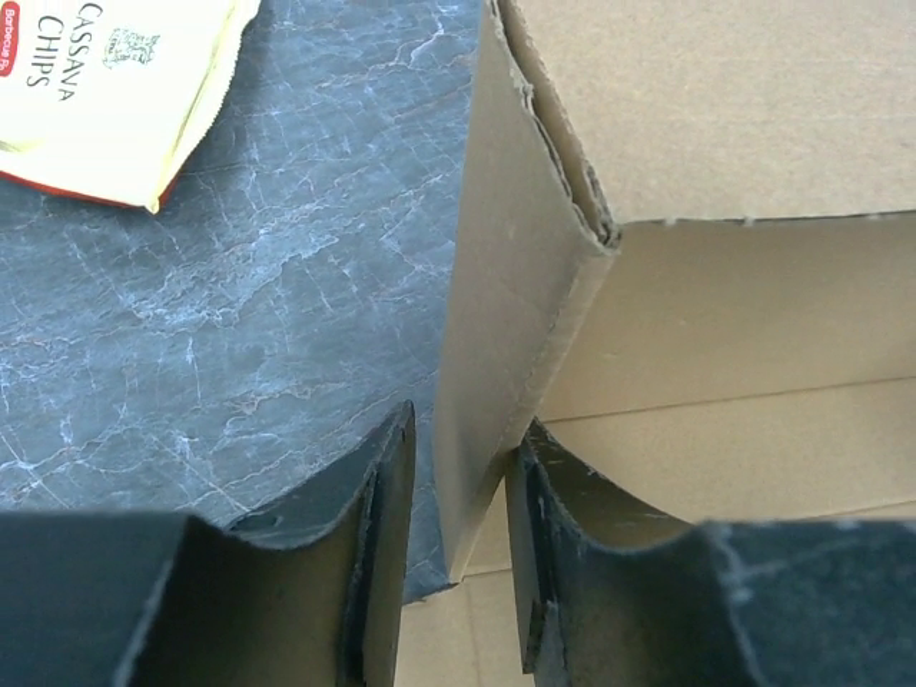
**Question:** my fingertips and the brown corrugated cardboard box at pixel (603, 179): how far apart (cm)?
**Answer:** 9.1 centimetres

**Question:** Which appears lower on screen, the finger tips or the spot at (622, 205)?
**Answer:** the finger tips

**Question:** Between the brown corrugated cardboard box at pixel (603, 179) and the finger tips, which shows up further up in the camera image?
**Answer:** the brown corrugated cardboard box at pixel (603, 179)

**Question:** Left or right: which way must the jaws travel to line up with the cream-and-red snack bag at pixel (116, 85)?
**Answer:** left

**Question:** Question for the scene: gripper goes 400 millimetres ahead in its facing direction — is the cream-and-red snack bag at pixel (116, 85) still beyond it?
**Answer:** no

